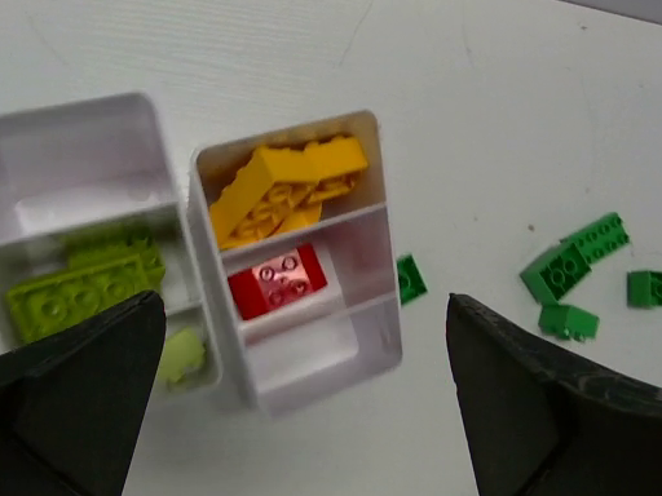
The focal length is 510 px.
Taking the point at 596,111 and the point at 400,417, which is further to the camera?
the point at 596,111

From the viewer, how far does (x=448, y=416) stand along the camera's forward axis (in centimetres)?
39.7

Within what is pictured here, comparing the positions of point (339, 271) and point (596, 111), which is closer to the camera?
point (339, 271)

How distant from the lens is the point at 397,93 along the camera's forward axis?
0.411 metres

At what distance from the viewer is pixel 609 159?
0.474m

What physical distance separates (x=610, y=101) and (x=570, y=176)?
9.3cm

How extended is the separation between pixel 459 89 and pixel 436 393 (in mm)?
251

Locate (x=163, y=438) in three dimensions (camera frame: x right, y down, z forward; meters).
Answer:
(-0.111, 0.126, 0.332)

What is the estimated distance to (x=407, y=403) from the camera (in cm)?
38.7

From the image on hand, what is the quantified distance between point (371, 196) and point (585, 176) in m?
0.278

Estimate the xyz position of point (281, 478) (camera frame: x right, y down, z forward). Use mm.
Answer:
(-35, 161, 353)

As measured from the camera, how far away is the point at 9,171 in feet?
0.848

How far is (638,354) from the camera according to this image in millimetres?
461

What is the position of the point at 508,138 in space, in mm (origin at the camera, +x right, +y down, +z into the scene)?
(154, -94, 441)

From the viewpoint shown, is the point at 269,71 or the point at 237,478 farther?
the point at 269,71

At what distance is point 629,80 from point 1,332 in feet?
1.806

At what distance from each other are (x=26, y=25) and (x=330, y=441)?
35.3 cm

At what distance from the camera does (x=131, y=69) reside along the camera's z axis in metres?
0.348

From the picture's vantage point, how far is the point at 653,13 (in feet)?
1.623

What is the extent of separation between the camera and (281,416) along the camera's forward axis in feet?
0.970

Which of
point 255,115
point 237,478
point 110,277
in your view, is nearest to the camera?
point 110,277

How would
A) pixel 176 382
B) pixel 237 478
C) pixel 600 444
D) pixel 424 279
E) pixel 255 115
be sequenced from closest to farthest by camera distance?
pixel 600 444 < pixel 176 382 < pixel 237 478 < pixel 255 115 < pixel 424 279

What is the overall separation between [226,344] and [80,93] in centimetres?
19.7
